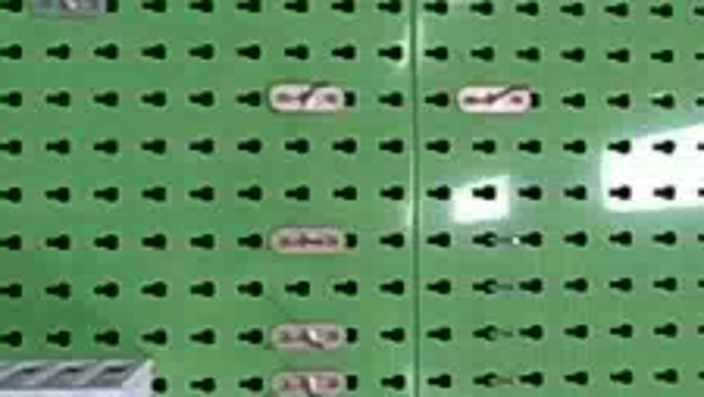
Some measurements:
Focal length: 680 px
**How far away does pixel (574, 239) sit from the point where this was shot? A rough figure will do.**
767 mm

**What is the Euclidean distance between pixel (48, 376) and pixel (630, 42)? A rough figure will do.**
688 mm

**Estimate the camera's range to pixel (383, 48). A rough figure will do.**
730 mm

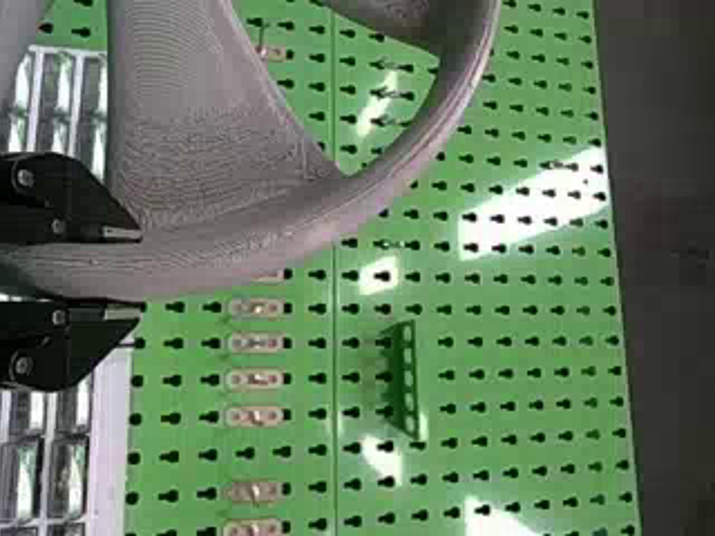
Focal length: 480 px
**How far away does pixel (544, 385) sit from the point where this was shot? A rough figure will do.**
774 mm

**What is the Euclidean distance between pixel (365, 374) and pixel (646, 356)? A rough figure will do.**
566 mm

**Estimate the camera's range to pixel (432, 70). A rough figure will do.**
814 mm

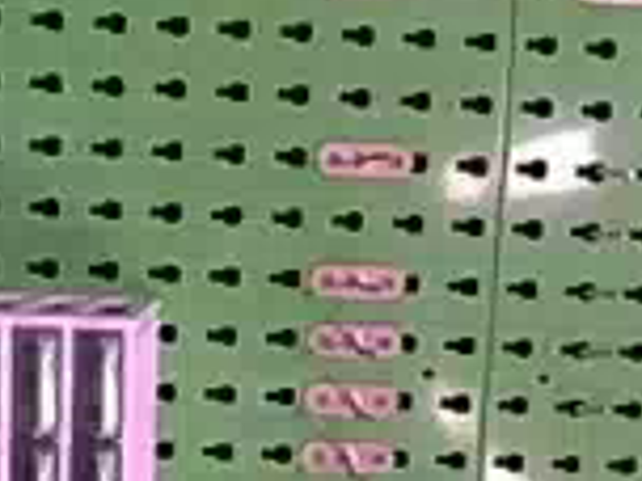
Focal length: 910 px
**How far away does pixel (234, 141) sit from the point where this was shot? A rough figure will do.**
749 mm

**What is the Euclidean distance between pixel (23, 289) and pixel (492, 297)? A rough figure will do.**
390 mm

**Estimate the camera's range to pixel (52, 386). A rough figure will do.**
593 mm

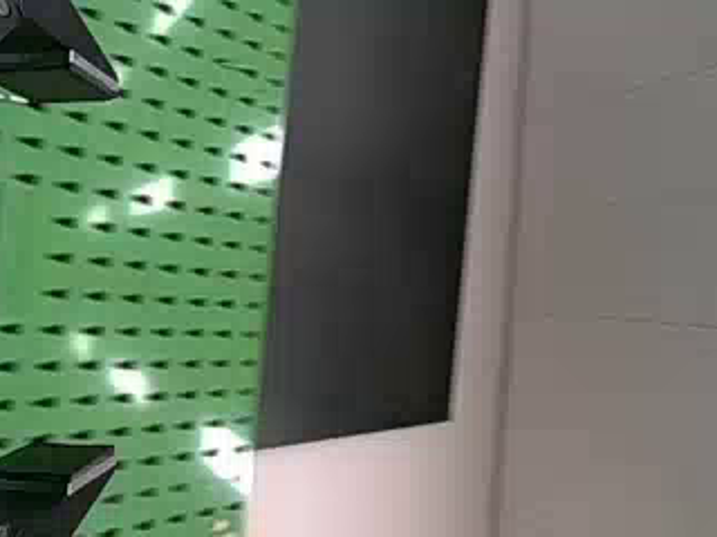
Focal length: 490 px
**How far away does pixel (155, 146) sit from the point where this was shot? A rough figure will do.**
729 mm

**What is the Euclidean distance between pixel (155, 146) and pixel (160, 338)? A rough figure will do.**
295 mm

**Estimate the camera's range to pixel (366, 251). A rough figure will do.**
1082 mm

